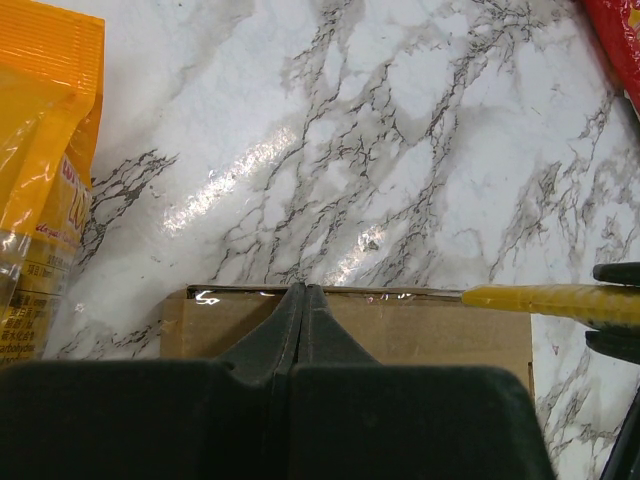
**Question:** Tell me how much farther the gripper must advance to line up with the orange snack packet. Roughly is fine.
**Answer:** Estimated 5 centimetres.

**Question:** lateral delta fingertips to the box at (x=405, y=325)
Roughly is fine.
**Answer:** 4 centimetres right, approximately.

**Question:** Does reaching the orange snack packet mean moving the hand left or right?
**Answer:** Looks like left.

